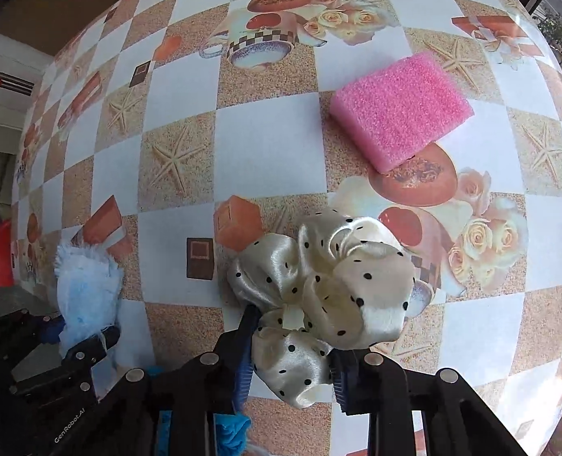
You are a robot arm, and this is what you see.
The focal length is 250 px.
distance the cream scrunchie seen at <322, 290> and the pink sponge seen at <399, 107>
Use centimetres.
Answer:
roughly 9.3 cm
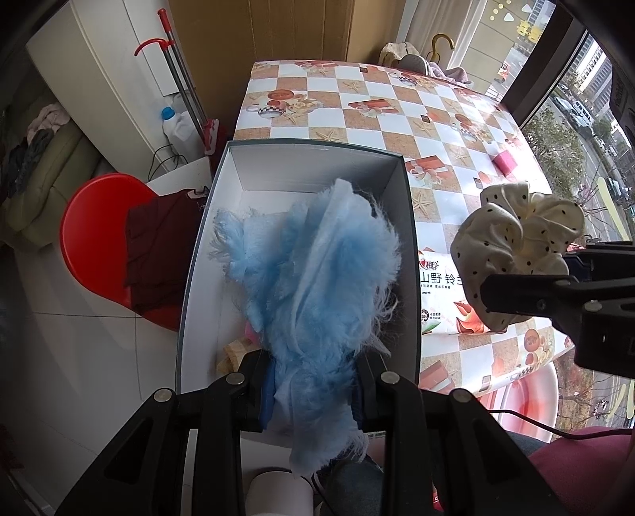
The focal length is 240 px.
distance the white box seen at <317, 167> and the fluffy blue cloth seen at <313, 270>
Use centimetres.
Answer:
roughly 23.8 cm
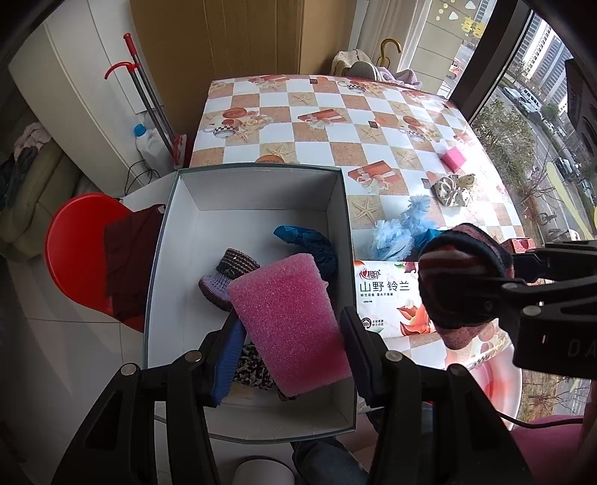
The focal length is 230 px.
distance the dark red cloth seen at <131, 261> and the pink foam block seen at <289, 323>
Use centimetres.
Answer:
roughly 62.1 cm
